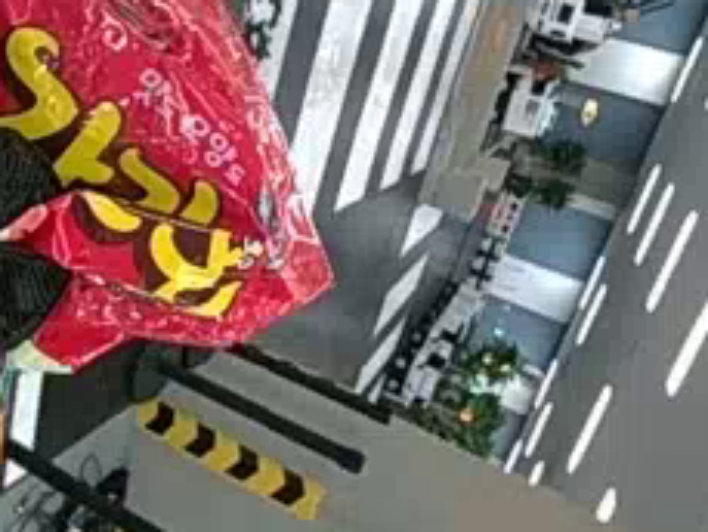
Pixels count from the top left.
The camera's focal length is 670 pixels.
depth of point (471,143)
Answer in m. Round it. 7.27 meters
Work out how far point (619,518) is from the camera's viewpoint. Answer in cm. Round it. 605 centimeters
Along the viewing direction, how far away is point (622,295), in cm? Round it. 1028 centimeters
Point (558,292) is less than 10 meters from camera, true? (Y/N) N
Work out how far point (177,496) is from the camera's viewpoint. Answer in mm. 2617 millimeters
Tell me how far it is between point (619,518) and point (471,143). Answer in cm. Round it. 380 centimeters
